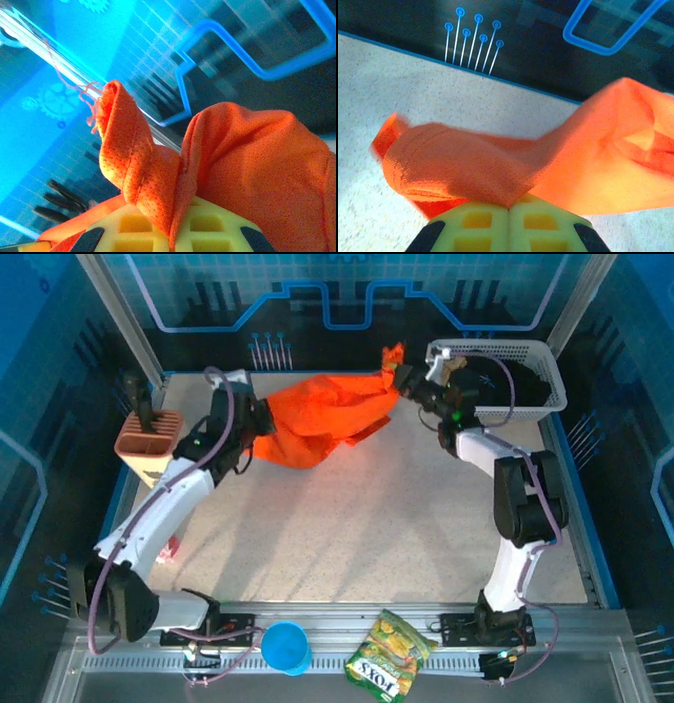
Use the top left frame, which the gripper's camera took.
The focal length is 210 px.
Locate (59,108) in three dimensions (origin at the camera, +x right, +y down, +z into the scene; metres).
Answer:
(-0.389, -0.068, 0.727)

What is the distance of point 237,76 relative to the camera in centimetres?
38.2

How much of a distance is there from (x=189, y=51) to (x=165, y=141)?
0.491 meters

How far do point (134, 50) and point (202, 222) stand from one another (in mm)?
483

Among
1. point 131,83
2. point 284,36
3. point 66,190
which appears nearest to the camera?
point 284,36

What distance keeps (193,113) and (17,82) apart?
595 mm

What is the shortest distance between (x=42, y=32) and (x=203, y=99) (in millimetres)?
582

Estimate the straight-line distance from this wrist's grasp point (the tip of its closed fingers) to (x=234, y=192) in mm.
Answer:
32

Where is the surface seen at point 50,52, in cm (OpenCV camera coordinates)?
(-40.5, -25.7, 69.5)

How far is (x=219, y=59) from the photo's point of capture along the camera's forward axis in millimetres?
374

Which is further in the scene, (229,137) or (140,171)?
(229,137)

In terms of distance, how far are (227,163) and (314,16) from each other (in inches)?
9.82

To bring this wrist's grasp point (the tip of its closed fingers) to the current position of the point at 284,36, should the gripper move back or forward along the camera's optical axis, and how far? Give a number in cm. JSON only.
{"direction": "forward", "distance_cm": 18.6}

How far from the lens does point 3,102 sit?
655 mm

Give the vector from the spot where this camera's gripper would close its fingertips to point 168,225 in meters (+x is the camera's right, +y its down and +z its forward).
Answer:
(-0.002, -0.005, -0.031)

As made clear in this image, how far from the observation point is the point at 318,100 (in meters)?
0.330

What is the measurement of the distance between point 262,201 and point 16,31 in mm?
851

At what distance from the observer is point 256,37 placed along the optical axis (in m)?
0.302

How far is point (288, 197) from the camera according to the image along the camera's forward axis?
102 mm

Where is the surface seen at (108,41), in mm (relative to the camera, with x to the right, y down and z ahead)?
(-151, -219, 516)

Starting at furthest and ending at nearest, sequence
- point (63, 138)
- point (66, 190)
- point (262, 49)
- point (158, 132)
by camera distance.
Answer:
point (158, 132) > point (63, 138) > point (66, 190) > point (262, 49)

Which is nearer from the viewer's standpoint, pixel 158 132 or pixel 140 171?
pixel 140 171

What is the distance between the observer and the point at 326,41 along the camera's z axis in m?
0.257

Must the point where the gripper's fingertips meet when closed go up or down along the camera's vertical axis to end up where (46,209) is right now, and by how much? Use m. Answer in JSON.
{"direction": "down", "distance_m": 0.163}

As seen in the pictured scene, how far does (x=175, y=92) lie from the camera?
0.538m

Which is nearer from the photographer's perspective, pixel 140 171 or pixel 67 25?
pixel 140 171

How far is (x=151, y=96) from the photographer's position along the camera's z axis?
2.071 ft
